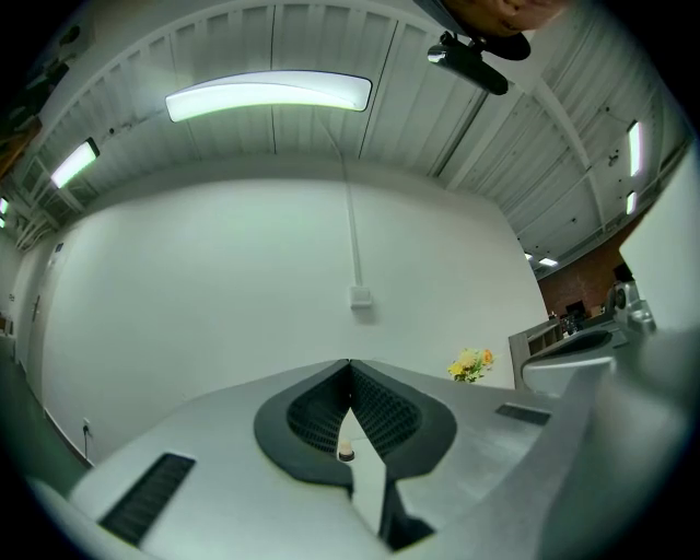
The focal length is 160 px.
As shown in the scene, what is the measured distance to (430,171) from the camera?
56.22 inches

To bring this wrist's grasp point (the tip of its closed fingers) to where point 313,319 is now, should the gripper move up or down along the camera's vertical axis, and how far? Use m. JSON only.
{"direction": "down", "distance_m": 0.115}

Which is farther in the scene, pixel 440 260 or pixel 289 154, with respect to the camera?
pixel 289 154

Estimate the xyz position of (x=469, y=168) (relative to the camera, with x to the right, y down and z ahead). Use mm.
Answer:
(1161, -1073, 1219)

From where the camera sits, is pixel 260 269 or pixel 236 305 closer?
pixel 236 305

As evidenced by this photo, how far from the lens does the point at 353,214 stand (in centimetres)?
95.3

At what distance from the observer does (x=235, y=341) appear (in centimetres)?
55.8

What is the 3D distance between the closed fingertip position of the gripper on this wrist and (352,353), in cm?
58.1

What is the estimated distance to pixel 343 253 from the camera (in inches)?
32.44

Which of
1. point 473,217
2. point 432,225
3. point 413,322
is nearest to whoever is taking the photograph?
point 413,322

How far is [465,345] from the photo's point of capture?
2.455ft

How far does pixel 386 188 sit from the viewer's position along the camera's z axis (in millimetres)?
1149

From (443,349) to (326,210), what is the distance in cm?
98.4

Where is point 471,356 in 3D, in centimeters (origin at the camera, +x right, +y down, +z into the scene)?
(39.8, 25.2, 43.9)

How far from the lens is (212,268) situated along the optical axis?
0.65 metres

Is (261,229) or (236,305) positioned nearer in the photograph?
(236,305)

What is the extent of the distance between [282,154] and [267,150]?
14.9 cm

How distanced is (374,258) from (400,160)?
117.7 cm

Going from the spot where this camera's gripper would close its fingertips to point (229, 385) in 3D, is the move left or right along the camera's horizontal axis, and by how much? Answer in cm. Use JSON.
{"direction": "left", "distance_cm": 47.3}

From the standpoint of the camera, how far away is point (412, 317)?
29.66 inches

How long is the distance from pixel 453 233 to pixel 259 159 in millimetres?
1621

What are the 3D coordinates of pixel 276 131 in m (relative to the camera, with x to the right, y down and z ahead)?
(-0.579, -1.156, 0.971)

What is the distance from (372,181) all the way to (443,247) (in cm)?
72.3

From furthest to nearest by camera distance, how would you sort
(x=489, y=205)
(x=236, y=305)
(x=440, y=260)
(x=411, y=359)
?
(x=489, y=205)
(x=440, y=260)
(x=411, y=359)
(x=236, y=305)

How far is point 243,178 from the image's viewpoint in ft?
3.04

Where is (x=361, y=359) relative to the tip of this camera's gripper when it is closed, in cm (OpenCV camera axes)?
(3.8, 27.3, 52.2)

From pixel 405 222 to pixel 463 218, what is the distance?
0.68m
